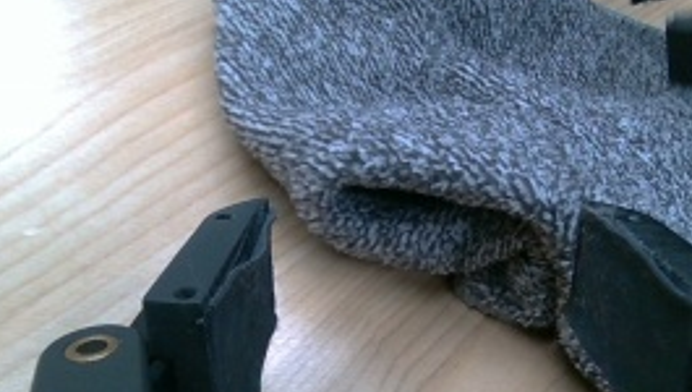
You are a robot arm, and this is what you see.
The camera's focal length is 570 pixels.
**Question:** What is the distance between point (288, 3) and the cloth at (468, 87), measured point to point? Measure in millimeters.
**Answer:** ~57 mm.

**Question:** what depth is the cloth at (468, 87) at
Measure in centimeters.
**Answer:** ~16.3 cm.

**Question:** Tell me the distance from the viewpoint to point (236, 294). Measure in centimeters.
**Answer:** ~7.6 cm.

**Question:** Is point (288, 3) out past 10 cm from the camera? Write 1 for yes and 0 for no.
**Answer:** 1

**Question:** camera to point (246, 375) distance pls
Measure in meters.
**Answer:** ~0.082 m.

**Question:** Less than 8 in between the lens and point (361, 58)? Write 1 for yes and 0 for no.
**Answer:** 1

